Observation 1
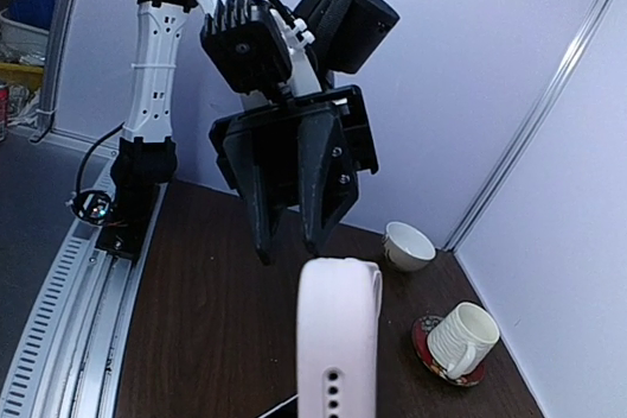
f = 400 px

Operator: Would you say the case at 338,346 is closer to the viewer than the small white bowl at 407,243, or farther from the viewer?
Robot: closer
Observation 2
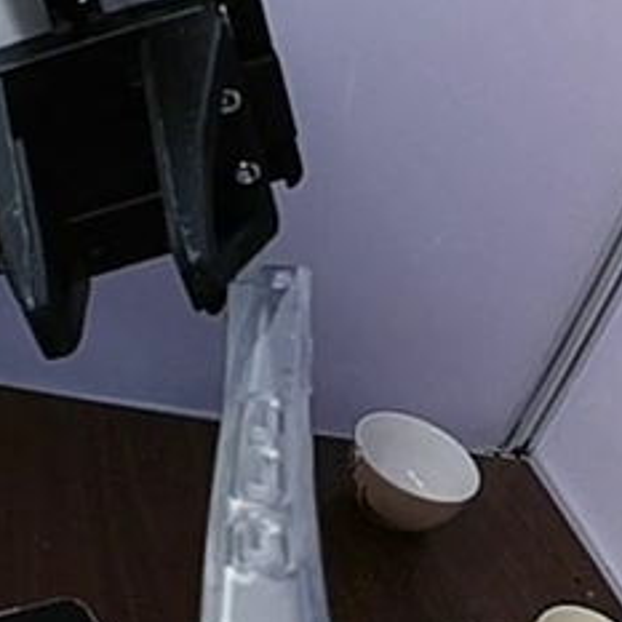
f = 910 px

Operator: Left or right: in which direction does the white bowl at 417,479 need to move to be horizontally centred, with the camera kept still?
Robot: left
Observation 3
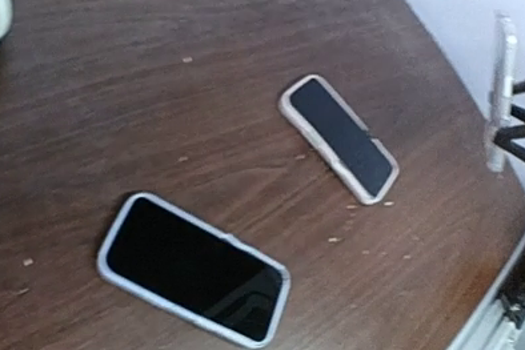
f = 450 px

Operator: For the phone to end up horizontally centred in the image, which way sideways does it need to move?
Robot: right
